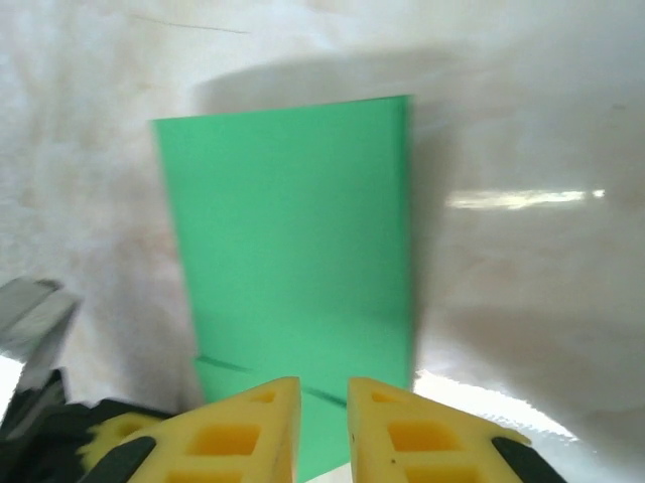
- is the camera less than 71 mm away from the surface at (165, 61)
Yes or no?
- no
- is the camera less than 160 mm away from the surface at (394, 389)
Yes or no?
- yes
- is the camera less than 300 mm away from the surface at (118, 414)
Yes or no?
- yes
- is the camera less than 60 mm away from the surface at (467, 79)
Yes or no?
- no
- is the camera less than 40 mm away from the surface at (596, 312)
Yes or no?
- no
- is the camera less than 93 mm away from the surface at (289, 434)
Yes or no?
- yes
